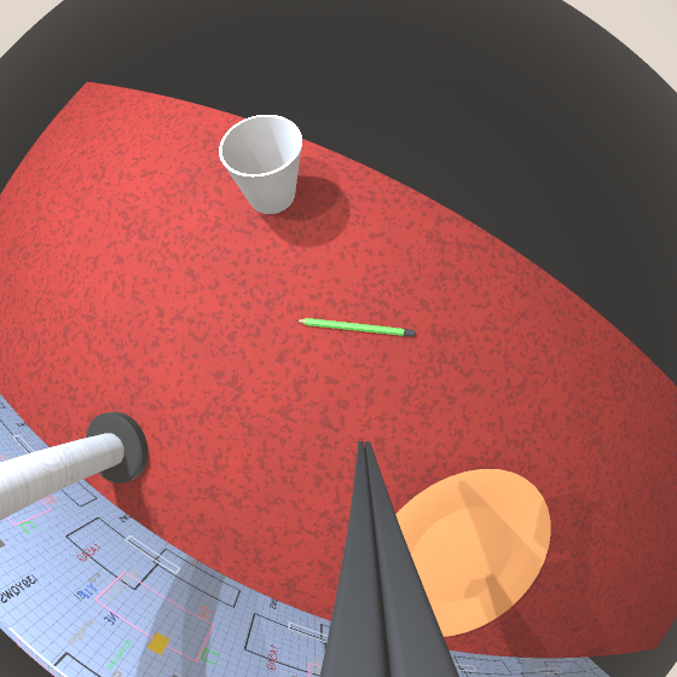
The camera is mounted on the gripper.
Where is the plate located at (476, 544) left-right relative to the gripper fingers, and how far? right by 0.166 m
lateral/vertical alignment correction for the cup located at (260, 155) left by 0.112 m, up by 0.196 m
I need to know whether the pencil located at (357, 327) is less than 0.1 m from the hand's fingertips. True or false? false
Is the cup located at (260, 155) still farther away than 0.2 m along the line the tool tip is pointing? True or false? true
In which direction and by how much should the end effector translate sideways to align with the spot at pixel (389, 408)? right by 0.044 m
